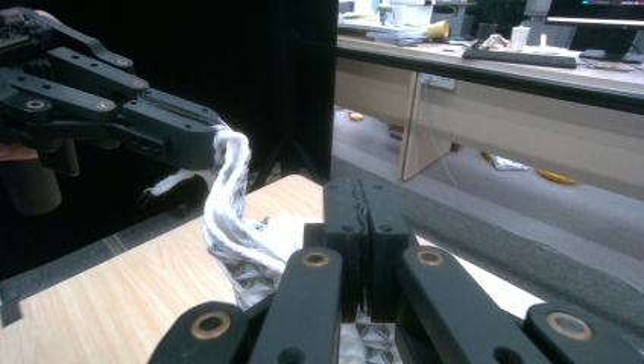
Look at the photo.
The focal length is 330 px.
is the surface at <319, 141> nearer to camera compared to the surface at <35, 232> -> no
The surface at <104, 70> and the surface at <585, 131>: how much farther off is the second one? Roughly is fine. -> approx. 4 ft
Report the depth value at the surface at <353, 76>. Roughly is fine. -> approx. 6 ft
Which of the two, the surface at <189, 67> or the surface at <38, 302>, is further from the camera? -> the surface at <189, 67>
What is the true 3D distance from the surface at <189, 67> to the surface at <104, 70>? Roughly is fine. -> approx. 4 ft
